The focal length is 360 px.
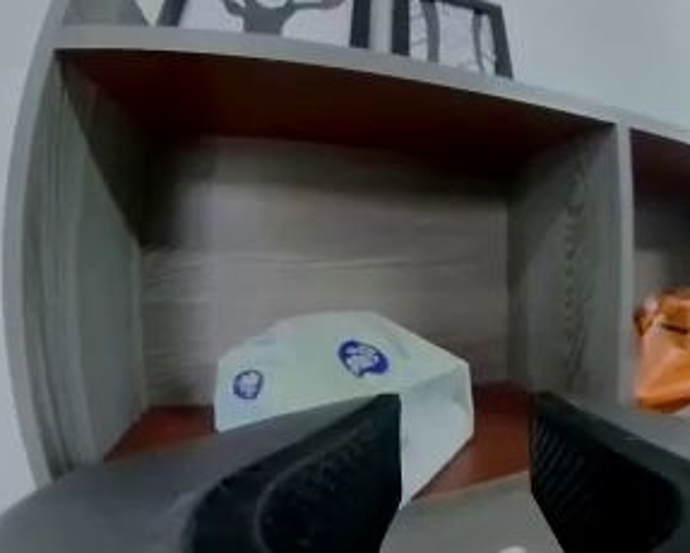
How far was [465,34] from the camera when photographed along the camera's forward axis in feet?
0.863

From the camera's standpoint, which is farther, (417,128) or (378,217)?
(378,217)

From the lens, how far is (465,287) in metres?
0.296

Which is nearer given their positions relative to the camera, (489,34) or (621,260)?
(621,260)

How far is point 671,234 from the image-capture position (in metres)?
0.321

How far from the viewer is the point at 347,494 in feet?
0.302

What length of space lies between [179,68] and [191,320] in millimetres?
178

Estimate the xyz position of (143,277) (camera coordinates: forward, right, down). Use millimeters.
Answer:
(268, -148, 4)

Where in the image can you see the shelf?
(78, 234)

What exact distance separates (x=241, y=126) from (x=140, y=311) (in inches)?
5.91

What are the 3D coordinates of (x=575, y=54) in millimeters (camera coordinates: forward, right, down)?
(285, 234, -238)

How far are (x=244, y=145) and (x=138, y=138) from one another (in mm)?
74

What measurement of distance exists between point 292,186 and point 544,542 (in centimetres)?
45.6

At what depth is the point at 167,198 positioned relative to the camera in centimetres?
26.6

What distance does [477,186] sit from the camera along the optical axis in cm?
29.1

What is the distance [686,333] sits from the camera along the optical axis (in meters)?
0.213

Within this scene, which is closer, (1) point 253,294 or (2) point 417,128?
(2) point 417,128

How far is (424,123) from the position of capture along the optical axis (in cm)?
20.5
